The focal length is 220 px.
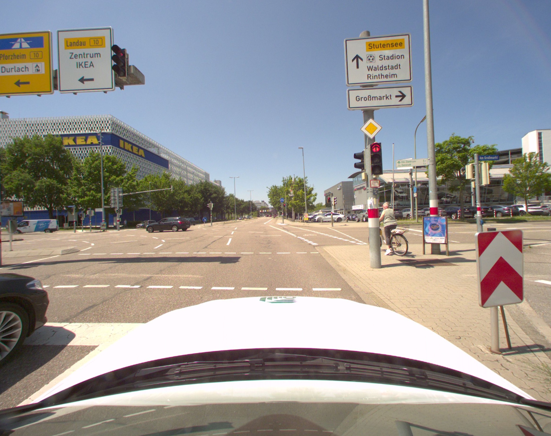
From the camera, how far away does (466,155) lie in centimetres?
2150

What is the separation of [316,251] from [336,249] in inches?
31.3

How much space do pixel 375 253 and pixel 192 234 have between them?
44.1 feet

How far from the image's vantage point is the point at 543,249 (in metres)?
7.58

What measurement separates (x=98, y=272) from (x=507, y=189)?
120ft

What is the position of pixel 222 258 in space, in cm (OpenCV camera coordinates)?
(-177, 133, 758)

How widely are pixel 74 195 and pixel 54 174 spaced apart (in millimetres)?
8834

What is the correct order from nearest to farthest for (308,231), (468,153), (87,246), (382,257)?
(382,257), (87,246), (308,231), (468,153)

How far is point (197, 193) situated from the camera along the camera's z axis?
253 ft

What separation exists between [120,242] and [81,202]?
37.5 meters

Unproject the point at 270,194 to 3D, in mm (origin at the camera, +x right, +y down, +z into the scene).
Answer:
(-1519, -7216, 68675)

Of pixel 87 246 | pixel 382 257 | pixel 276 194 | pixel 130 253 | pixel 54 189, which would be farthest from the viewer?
pixel 276 194

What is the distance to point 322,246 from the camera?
987 cm

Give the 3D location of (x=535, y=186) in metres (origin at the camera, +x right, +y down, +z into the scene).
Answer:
(26.92, -3.16, 23.19)

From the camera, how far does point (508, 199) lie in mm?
40930

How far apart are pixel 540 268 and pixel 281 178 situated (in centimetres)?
6245

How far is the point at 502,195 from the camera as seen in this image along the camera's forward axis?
45.0m

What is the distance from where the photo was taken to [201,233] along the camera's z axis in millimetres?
18692

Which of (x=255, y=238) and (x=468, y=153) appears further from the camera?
(x=468, y=153)

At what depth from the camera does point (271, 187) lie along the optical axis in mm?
67322

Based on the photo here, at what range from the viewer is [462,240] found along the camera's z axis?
10509 millimetres

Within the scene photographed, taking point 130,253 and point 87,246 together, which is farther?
point 87,246

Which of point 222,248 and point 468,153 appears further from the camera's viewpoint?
point 468,153
